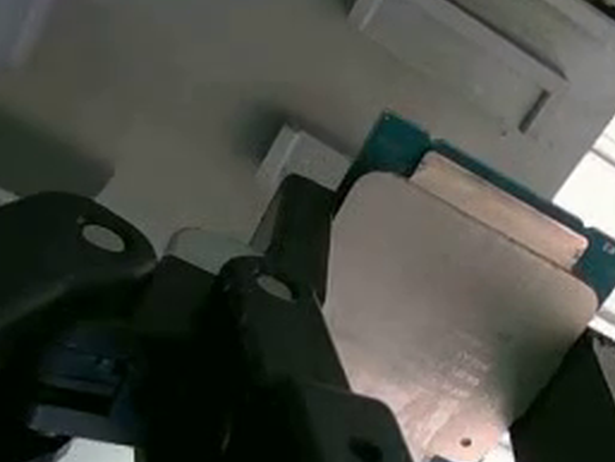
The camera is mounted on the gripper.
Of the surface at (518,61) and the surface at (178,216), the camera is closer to the surface at (518,61).
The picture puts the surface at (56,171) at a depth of 27.4 centimeters.
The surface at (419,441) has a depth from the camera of 14.9 centimeters.
